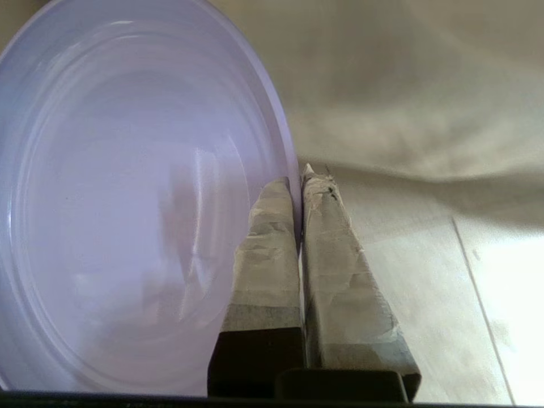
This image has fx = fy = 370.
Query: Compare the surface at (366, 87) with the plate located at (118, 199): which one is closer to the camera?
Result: the plate located at (118, 199)
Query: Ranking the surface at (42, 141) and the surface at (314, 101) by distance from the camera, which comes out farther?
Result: the surface at (314, 101)
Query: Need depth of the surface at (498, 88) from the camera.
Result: 19.0 centimetres
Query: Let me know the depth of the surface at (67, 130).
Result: 18.8 centimetres
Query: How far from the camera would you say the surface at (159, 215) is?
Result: 17.6 centimetres
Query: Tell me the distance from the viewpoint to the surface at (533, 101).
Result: 18.6 centimetres
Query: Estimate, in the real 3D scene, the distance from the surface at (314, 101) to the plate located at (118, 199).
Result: 14.5 centimetres
